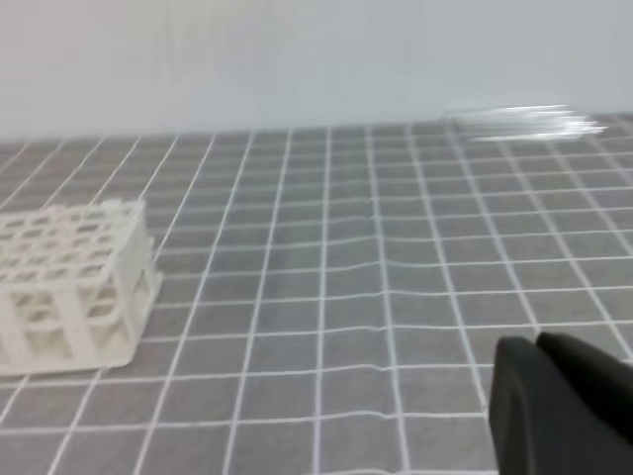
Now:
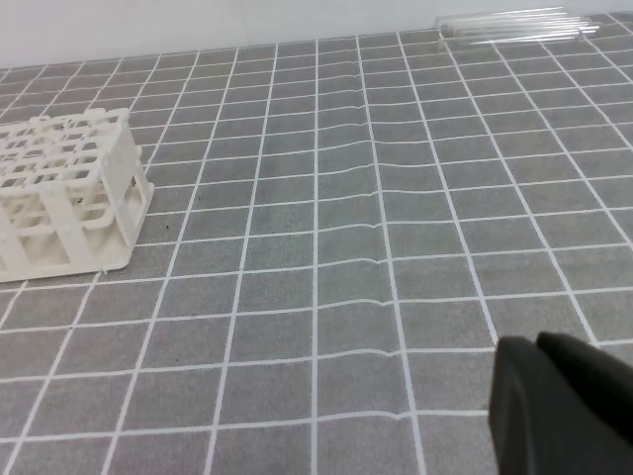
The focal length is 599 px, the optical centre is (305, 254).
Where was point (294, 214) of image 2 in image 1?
[299, 312]
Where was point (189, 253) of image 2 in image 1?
[193, 351]
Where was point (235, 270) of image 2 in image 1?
[238, 372]
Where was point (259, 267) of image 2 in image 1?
[262, 369]
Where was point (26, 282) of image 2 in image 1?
[27, 377]
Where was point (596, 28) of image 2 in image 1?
[601, 128]
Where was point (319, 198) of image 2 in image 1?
[326, 296]
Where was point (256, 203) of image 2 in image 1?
[263, 298]
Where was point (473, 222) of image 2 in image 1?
[479, 331]
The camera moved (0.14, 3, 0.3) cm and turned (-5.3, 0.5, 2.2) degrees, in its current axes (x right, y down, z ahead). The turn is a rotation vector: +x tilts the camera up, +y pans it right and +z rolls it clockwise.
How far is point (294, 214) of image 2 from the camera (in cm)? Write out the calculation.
In image 1: (299, 312)
Lens distortion: small
With the camera's turn undone = (299, 312) rotated by (5.3, -0.5, -2.2) degrees = (295, 257)
Shift in y = 257 - 214 = 43 px
Pixels from centre = 257 - 254 = 3 px
Depth = (focal length * move down - pixels from centre * move ahead) / shift = (599 * 3 - 3 * 0.3) / 43 = (1797 - 0.9) / 43 = 1796.1 / 43 = 41.8 cm
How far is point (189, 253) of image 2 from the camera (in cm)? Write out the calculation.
In image 1: (193, 351)
Lens distortion: small
With the camera's turn undone = (193, 351) rotated by (5.3, -0.5, -2.2) degrees = (192, 299)
Shift in y = 299 - 253 = 46 px
Pixels from centre = 299 - 254 = 45 px
Depth = (focal length * move down - pixels from centre * move ahead) / shift = (599 * 3 - 45 * 0.3) / 46 = (1797 - 13.5) / 46 = 1783.5 / 46 = 38.8 cm
